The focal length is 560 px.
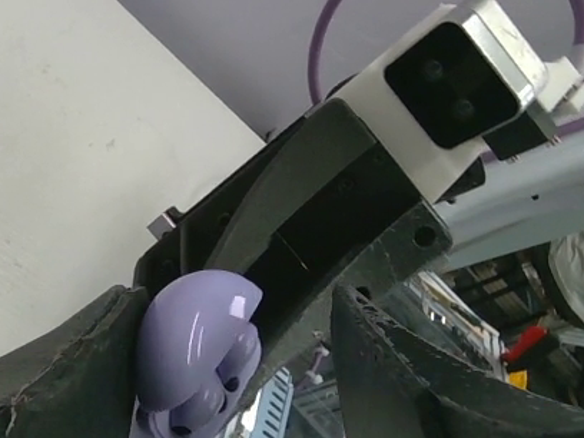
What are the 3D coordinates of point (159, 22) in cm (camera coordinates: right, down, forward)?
(-17.1, -25.3, 71.0)

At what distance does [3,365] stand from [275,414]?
1.604 ft

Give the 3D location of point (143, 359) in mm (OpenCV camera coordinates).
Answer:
(-34, 32, 124)

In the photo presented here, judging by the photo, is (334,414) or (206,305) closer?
(206,305)

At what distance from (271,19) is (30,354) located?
0.660 metres

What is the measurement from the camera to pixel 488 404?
0.075 meters

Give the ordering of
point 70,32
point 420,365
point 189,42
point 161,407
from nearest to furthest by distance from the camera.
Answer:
1. point 420,365
2. point 161,407
3. point 70,32
4. point 189,42

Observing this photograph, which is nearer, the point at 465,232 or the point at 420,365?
the point at 420,365

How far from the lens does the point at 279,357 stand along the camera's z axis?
0.176 metres

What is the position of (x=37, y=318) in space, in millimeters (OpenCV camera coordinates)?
(-191, 75, 404)

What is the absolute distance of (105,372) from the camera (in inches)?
4.17

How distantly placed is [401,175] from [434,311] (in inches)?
27.99

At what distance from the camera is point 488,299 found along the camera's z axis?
2101 millimetres

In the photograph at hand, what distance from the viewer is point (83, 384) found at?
9.2 cm

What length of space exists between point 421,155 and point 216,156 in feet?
1.512

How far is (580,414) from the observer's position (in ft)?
0.232

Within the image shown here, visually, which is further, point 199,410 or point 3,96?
point 3,96

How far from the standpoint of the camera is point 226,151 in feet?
2.228

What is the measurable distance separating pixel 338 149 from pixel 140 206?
0.374m

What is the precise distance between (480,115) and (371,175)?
0.140 feet

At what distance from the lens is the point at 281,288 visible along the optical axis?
0.710 feet

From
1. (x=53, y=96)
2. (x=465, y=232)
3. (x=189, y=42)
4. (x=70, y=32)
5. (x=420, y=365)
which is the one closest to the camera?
(x=420, y=365)

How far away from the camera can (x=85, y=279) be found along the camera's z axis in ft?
1.479
